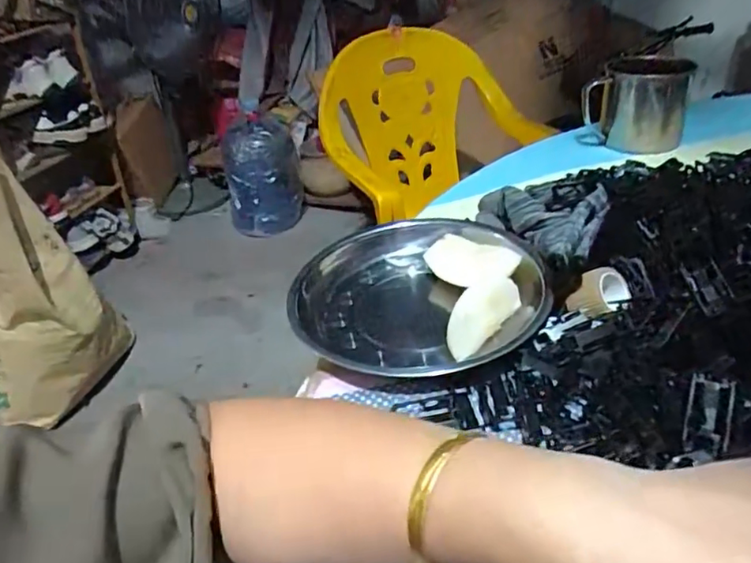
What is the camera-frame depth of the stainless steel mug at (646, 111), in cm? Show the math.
Opposite edges: (581, 104), (688, 104)
True span across the view ~ 12.2 cm
Span in the image = 688 - 581 = 107 px
Focal length ~ 560 px
Depth = focal length * true span / span in the image = 560 * 12.2 / 107 = 63.9 cm
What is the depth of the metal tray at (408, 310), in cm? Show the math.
Opposite edges: (286, 298), (553, 298)
True span across the view ~ 19.7 cm
Span in the image = 553 - 286 = 267 px
Depth = focal length * true span / span in the image = 560 * 19.7 / 267 = 41.3 cm
